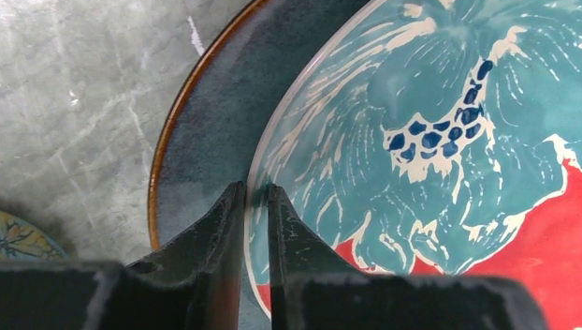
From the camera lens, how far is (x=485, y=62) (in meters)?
0.145

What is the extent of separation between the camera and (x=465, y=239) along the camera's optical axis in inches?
7.41

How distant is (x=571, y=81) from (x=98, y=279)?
17.5cm

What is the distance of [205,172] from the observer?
0.148 m

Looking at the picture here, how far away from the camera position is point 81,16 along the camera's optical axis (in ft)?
0.416

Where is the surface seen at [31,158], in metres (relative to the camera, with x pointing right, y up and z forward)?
(-0.098, 0.002, 0.148)

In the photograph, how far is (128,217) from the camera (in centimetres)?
17.2

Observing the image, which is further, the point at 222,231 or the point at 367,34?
the point at 367,34

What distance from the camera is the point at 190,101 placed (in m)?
0.129

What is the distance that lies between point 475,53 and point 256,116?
0.264 feet

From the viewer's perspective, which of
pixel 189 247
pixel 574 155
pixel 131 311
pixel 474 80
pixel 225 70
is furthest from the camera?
pixel 574 155

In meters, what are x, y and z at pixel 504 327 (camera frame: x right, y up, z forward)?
(0.017, -0.013, 0.032)

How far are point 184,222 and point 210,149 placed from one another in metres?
0.034

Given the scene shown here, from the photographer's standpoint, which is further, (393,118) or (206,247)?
(393,118)

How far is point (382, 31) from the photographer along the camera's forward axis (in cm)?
13.3

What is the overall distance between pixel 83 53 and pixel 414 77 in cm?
11.6

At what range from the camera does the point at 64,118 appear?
0.469 ft

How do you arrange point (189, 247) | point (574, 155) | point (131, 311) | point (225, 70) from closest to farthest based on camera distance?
point (131, 311) < point (189, 247) < point (225, 70) < point (574, 155)

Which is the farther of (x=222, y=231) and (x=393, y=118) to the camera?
(x=393, y=118)

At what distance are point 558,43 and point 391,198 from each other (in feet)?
0.273

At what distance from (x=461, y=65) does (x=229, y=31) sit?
84 mm

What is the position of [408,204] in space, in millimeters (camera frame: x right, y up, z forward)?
(50, -17, 175)

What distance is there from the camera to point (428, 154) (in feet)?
0.535
